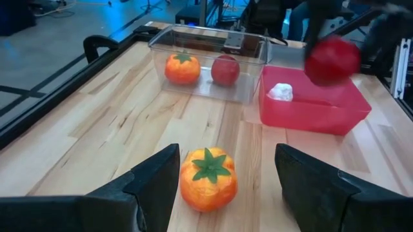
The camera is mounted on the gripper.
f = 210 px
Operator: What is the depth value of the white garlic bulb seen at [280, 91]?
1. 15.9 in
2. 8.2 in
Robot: 1
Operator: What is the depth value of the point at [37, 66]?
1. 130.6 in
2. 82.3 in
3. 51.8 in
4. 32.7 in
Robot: 2
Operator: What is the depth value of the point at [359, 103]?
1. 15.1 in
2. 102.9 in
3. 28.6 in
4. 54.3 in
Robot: 1
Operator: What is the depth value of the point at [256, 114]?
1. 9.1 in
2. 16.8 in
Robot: 2
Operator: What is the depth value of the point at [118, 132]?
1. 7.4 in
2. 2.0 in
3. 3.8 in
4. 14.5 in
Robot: 4
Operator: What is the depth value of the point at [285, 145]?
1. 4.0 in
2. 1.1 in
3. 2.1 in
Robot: 1
